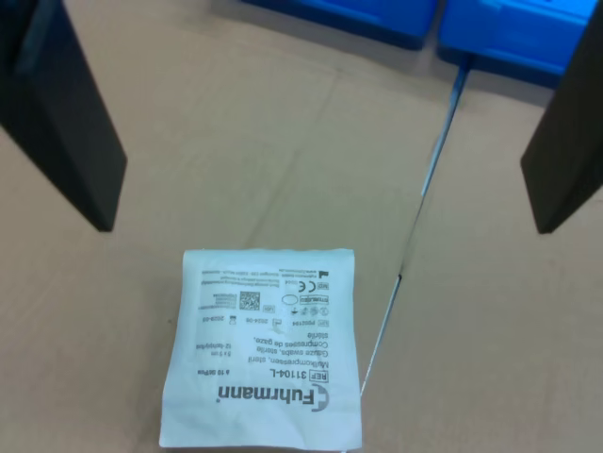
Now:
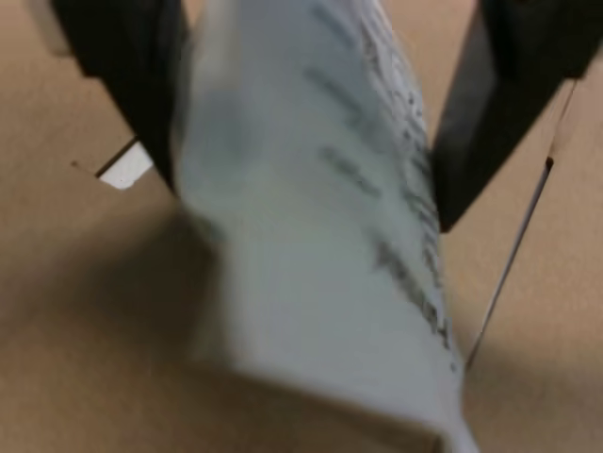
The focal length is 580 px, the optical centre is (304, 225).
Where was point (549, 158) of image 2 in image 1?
[399, 276]
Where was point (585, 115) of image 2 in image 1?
[418, 246]
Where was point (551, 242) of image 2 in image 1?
[399, 323]
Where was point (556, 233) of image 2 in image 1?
[401, 318]
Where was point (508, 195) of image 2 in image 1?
[378, 301]
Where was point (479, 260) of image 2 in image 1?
[364, 339]
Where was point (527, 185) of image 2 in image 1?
[387, 294]
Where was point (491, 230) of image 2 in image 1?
[370, 322]
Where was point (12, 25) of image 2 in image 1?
[119, 247]
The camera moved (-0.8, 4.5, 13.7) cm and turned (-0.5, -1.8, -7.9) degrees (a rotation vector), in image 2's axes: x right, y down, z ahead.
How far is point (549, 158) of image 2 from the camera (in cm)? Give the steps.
Match in image 1: (399, 276)
Lens distortion: small
Without the rotation = (399, 276) rotated by (0.5, 1.8, 7.9) degrees = (410, 285)
Shift in x = 410 - 549 = -139 px
Pixels from centre = 410 - 304 = 106 px
Depth = (focal length * move right - pixels from centre * move ahead) / shift = (580 * (-0.8) - 106 * 13.7) / (-139) = (-464 - 1452.2) / (-139) = -1916.2 / (-139) = 13.8 cm
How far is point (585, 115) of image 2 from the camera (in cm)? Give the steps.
Match in image 1: (418, 246)
Lens distortion: small
Without the rotation = (418, 246) rotated by (0.5, 1.8, 7.9) degrees = (433, 258)
Shift in x = 433 - 585 = -152 px
Pixels from centre = 433 - 304 = 129 px
Depth = (focal length * move right - pixels from centre * move ahead) / shift = (580 * (-0.8) - 129 * 13.7) / (-152) = (-464 - 1767.3) / (-152) = -2231.3 / (-152) = 14.7 cm
